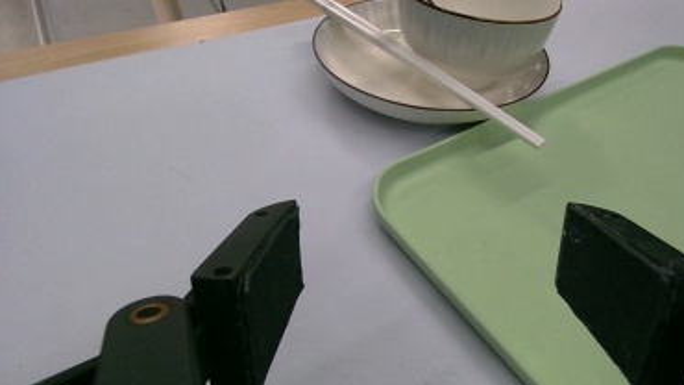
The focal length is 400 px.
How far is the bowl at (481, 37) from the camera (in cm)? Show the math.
Real span ≈ 9.2 cm
Edges: (409, 44), (544, 44)
Apparent span = 544 - 409 = 135 px
Depth = focal length * real span / apparent span = 400 * 9.2 / 135 = 27.3 cm
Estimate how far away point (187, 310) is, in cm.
7.2
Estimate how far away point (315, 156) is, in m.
0.263
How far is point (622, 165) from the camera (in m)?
0.274
